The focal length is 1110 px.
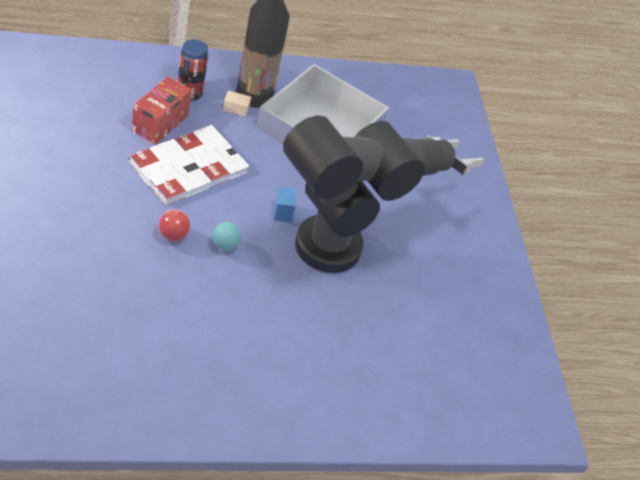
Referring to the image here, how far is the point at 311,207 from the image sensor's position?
235.2cm

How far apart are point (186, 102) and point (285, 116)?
0.781 ft

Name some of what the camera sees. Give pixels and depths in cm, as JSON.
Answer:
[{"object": "book", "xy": [188, 164], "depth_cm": 234.2}, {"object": "box", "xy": [161, 110], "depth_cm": 234.8}]

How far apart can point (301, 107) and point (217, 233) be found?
0.495 meters

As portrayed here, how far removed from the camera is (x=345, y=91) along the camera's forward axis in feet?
8.402

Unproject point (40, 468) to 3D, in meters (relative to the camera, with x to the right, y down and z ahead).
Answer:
(-0.470, 0.384, 1.860)

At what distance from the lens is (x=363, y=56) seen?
13.887ft

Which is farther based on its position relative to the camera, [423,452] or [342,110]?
[342,110]

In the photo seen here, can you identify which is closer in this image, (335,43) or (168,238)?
(168,238)

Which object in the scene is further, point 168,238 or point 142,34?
point 142,34

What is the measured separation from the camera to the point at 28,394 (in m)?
1.922

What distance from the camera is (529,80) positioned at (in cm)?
432.7

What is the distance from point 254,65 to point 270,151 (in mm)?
193

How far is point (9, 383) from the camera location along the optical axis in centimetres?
193.0

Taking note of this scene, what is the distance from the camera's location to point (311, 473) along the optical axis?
297.8cm

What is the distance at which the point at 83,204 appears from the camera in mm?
2238

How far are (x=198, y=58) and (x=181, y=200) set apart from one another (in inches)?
13.22

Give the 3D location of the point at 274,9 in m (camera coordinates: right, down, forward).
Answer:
(-0.097, -0.489, 2.349)
